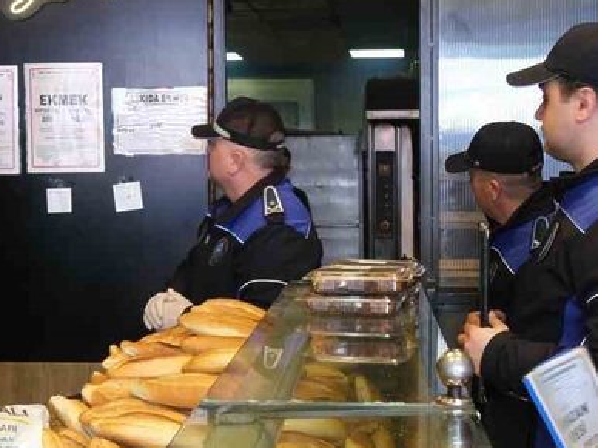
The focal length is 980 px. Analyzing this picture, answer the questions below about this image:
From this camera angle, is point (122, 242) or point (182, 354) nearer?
point (182, 354)

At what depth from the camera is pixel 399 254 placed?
4915mm

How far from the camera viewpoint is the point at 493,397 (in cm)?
260

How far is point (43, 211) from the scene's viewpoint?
4006 millimetres

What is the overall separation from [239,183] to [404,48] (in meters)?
9.89

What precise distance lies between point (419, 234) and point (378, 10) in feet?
20.3

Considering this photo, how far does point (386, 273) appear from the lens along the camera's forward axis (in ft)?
7.30

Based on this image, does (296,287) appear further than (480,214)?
No

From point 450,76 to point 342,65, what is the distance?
10.7 m

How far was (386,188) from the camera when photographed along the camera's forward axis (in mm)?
4966

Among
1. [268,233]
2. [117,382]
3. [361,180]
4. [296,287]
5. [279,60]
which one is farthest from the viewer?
[279,60]

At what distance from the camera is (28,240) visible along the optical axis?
402 centimetres

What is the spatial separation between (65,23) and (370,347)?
267cm

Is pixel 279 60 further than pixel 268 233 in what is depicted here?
Yes

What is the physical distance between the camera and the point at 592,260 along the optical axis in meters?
2.01

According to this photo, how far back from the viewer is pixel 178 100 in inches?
155

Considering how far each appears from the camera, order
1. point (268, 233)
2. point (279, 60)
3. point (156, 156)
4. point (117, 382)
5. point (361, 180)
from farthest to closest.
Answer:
point (279, 60) > point (361, 180) > point (156, 156) > point (268, 233) > point (117, 382)

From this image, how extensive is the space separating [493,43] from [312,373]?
2.77 meters

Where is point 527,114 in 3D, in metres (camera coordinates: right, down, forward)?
(0.93, -0.45, 3.98)

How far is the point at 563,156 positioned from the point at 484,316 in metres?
0.42

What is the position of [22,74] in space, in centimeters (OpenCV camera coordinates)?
(-113, -61, 398)

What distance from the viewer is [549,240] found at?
225 cm

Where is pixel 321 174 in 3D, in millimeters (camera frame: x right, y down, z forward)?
(116, -257, 5094)
